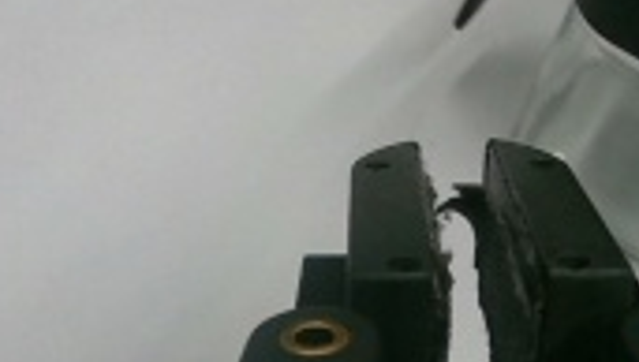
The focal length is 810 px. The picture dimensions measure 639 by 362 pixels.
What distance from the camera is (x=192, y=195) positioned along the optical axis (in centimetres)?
23.2

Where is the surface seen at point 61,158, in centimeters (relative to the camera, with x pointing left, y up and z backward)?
(7.1, 0.6, -23.4)

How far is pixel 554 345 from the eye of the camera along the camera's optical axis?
0.079m

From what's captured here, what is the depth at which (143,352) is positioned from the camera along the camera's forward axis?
7.96 inches

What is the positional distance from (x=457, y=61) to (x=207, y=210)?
10.4 centimetres

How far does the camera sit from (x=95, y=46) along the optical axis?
0.851 ft

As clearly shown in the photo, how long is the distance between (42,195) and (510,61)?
0.514 ft

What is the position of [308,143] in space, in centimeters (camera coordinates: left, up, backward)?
(0.3, 1.1, -24.7)

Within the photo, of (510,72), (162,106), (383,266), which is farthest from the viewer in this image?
(510,72)

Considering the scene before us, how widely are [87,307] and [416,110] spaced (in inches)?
4.61

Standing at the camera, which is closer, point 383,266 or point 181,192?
point 383,266

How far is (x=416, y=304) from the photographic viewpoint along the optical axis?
0.268ft

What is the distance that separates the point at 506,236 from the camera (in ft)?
0.314

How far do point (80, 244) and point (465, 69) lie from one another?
136 millimetres

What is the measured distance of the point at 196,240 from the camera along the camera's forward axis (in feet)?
0.731

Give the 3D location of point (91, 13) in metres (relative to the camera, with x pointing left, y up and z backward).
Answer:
(0.071, 0.053, -0.268)

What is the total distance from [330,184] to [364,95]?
0.038m

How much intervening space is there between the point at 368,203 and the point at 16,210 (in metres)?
0.150

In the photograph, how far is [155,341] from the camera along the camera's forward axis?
0.670 feet

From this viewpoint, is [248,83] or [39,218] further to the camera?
[248,83]

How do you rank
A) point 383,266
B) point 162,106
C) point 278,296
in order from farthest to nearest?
point 162,106 → point 278,296 → point 383,266

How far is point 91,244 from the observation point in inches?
8.61

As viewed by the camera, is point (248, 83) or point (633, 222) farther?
point (248, 83)
